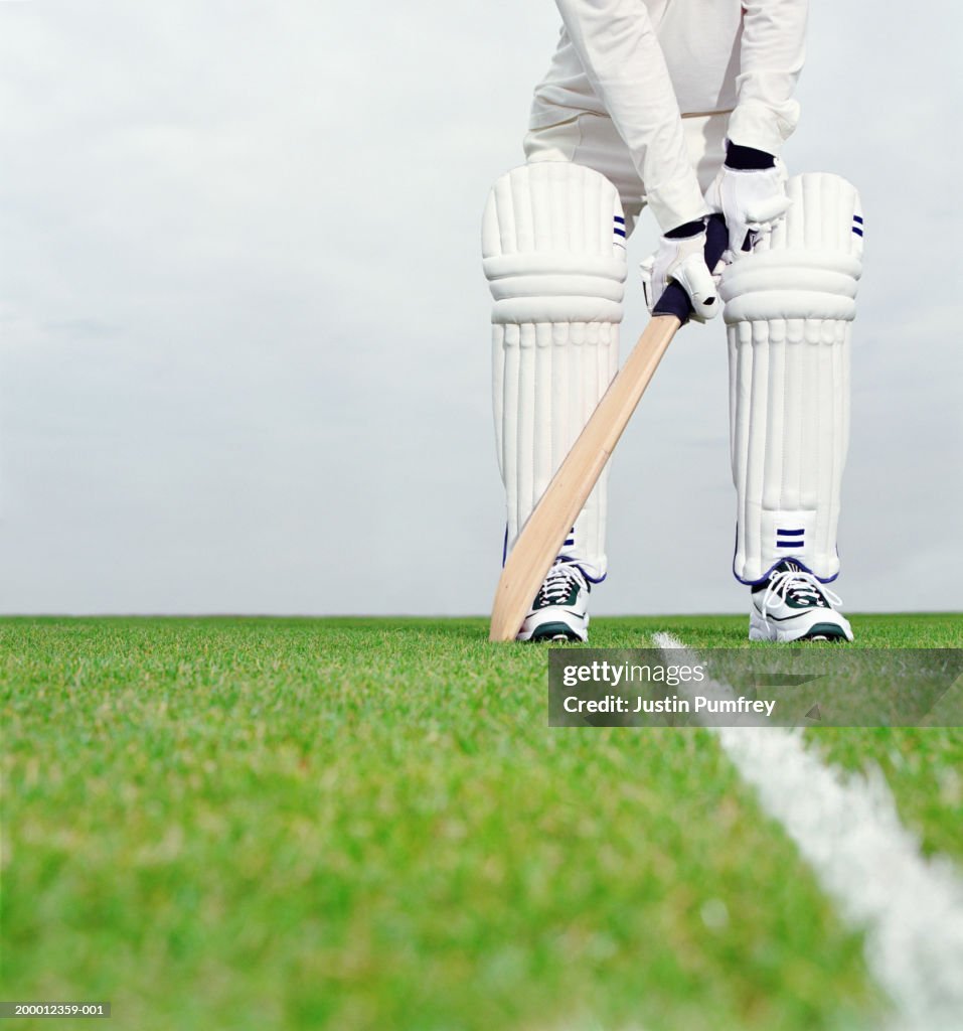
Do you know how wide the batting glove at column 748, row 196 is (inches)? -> Close to 5.5 inches.
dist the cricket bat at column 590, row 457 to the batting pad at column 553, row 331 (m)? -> They're about 0.266 meters apart.
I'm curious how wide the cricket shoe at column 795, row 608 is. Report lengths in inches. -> 4.7 inches wide.
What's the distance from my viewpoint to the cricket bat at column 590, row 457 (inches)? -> Roughly 107.0 inches from the viewpoint.
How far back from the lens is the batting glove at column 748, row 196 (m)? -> The camera is 2.849 meters from the batting glove at column 748, row 196.
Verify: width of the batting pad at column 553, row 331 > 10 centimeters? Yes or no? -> Yes.
